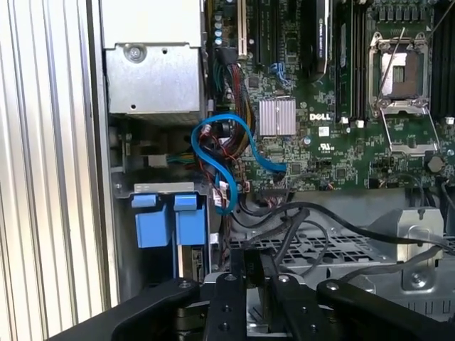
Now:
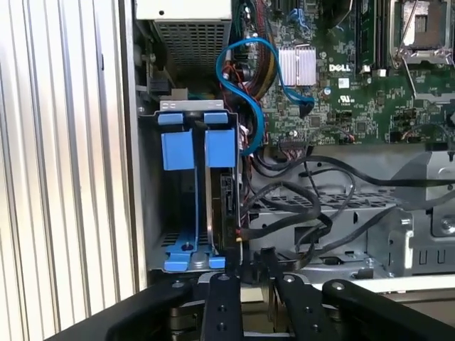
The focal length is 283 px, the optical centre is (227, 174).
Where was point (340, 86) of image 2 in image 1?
[320, 134]
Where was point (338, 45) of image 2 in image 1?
[318, 94]
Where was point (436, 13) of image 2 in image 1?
[413, 64]
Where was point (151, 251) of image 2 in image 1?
hidden
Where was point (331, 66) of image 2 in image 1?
[312, 115]
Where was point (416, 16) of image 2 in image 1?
[394, 67]
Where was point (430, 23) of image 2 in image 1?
[408, 74]
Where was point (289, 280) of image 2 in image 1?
on the gripper
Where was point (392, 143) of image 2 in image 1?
[371, 189]
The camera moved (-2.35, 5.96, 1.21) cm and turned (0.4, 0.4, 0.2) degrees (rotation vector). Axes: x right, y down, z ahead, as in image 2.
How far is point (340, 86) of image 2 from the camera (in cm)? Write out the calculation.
Match in image 1: (320, 134)
Lens distortion: small
With the camera's turn undone = (320, 134) rotated by (-0.4, -0.4, -0.2) degrees = (318, 136)
Shift in y = 136 - 86 = 50 px
Pixels from centre = 136 - 174 = -38 px
Depth = (focal length · move down - pixels from centre · move ahead) / shift = (283 · 5.96 - (-38) · 1.21) / 50 = (1686.68 - (-45.98)) / 50 = 1732.66 / 50 = 34.7 cm
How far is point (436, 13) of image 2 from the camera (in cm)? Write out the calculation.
Match in image 1: (413, 64)
Lens distortion: small
With the camera's turn undone = (413, 64) rotated by (-0.4, -0.4, -0.2) degrees = (409, 66)
Shift in y = 66 - 13 = 53 px
Pixels from centre = 66 - 174 = -108 px
Depth = (focal length · move down - pixels from centre · move ahead) / shift = (283 · 5.96 - (-108) · 1.21) / 53 = (1686.68 - (-130.68)) / 53 = 1817.36 / 53 = 34.3 cm
